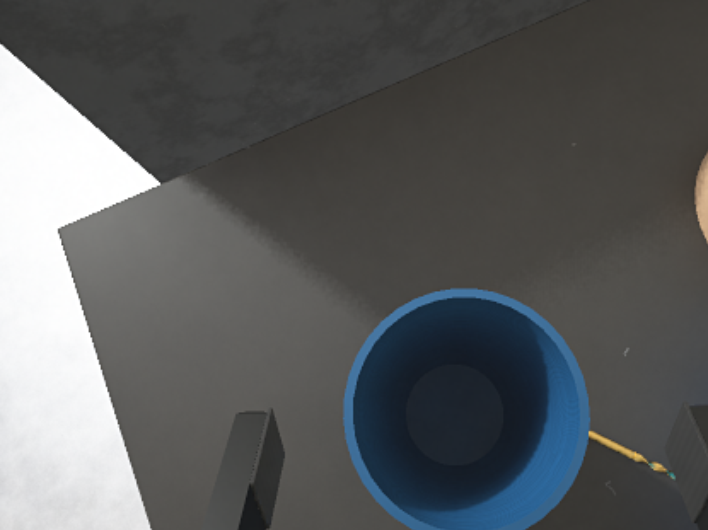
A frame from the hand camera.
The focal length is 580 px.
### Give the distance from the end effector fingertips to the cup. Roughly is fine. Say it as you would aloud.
Seventeen centimetres.

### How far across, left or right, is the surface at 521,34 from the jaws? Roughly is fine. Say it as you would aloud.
Five centimetres right.

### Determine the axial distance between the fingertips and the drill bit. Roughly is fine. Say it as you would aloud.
Nine centimetres.

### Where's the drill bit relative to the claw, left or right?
Right.

